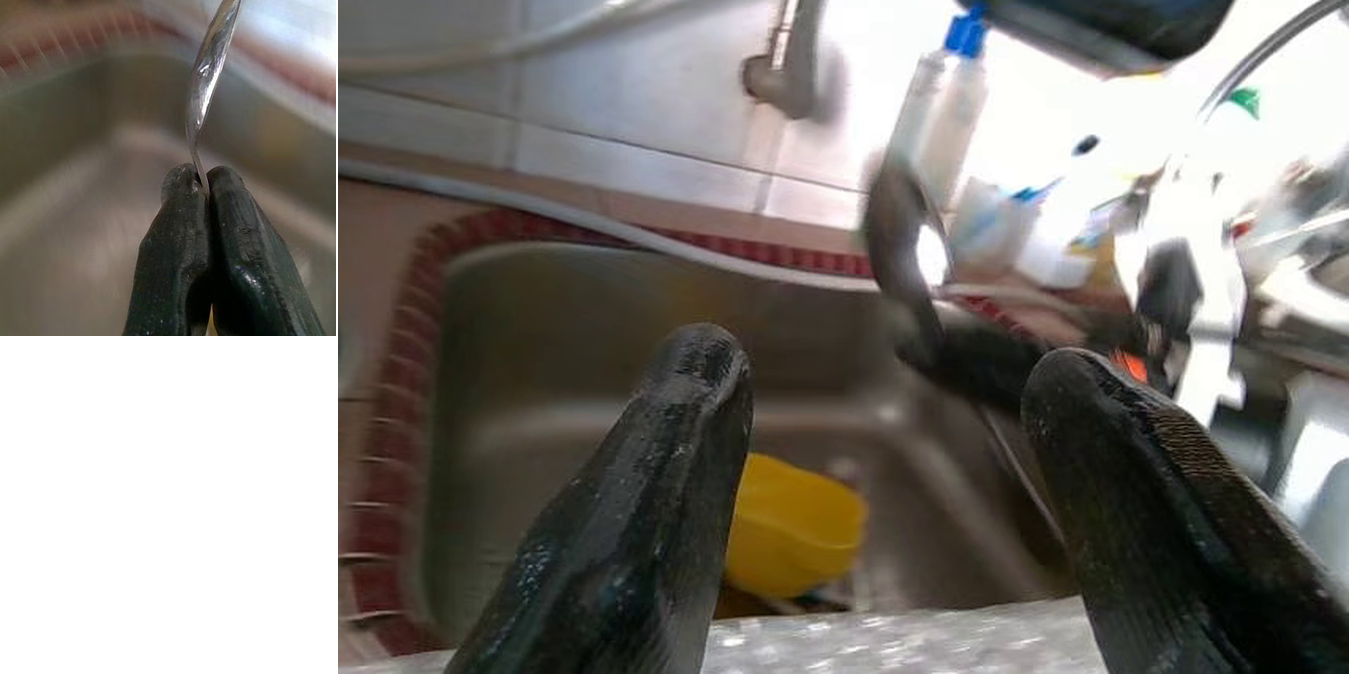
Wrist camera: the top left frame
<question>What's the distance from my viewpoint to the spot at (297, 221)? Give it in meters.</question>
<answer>Roughly 0.341 m</answer>
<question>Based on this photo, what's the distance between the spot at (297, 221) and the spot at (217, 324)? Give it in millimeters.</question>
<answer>Roughly 317 mm</answer>
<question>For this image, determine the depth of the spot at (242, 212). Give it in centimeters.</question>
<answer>Roughly 6.5 cm</answer>
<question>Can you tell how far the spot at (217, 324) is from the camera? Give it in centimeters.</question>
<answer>Roughly 6.3 cm</answer>
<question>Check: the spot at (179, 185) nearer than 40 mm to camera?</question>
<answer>No</answer>
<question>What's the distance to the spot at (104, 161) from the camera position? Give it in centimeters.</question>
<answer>Roughly 36.6 cm</answer>
